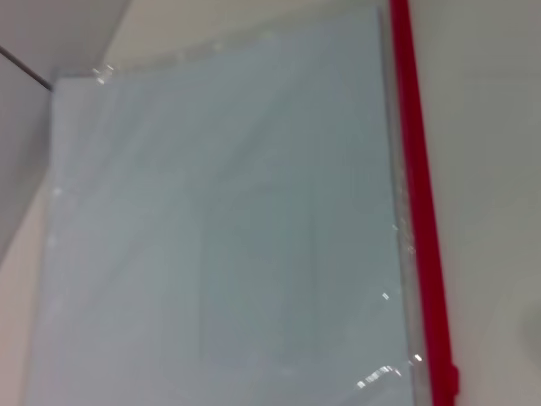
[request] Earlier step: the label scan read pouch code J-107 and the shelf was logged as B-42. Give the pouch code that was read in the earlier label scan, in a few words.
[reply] J-107
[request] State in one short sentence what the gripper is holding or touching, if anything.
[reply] No gripper is visible, and nothing is seen being held or touched.
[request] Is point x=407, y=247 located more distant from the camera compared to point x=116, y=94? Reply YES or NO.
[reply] NO
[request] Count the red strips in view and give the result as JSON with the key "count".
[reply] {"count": 1}
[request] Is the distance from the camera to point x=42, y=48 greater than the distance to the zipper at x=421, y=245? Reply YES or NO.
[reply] YES
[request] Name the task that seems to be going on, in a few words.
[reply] Handling a clear zip pouch
